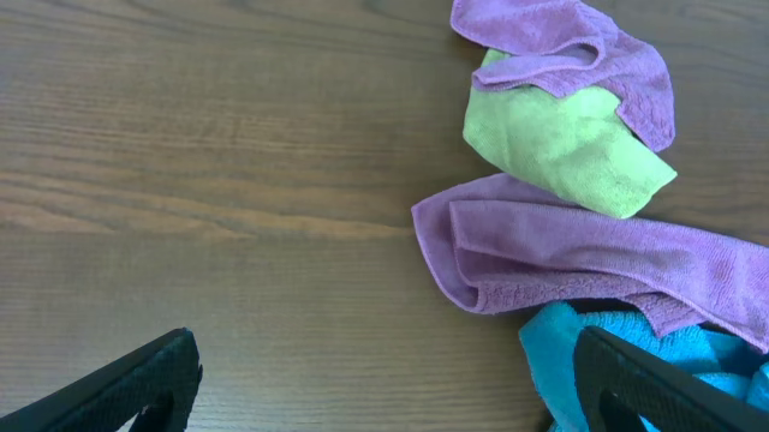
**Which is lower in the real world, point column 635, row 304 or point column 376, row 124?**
point column 376, row 124

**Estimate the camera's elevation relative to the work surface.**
309 mm

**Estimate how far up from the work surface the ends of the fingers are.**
208 mm

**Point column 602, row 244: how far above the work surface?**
19 mm

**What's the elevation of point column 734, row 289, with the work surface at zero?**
28 mm

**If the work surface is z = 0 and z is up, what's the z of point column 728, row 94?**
0 mm

